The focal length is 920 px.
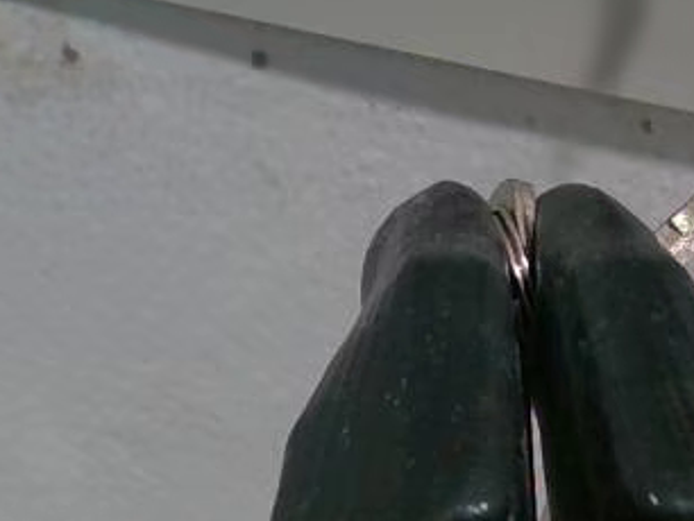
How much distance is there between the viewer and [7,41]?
23.1cm

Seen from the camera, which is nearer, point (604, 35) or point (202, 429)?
point (604, 35)

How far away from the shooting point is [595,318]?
71mm

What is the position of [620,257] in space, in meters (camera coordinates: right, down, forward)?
(0.023, 0.000, 0.076)

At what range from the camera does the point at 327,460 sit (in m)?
0.06

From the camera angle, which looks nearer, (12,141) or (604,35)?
(604,35)

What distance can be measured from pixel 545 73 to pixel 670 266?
0.327 feet

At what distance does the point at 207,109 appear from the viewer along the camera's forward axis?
21.1cm

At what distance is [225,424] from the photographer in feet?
0.82

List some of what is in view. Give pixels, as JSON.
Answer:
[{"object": "key ring", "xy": [513, 232]}]

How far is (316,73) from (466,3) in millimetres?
39

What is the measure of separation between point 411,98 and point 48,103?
10.0cm

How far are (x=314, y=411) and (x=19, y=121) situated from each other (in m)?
0.20

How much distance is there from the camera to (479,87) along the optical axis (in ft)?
0.58

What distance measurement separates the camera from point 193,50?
206 millimetres

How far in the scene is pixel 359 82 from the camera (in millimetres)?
189

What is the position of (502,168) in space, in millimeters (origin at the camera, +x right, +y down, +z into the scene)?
(31, -18, 182)

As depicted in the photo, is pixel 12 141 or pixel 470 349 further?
pixel 12 141
